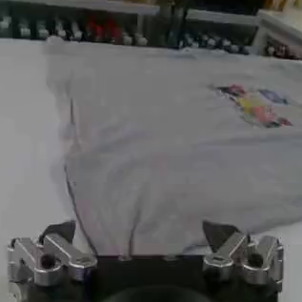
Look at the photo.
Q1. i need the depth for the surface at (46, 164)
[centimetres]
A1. 30.1 centimetres

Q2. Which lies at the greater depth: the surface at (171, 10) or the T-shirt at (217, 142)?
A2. The surface at (171, 10)

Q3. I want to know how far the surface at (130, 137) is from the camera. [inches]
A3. 14.6 inches

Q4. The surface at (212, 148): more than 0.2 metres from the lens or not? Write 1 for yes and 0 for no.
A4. 1

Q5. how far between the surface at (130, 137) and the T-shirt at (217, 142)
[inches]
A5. 4.4 inches

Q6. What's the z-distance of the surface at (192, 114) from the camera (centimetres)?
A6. 44.8 centimetres

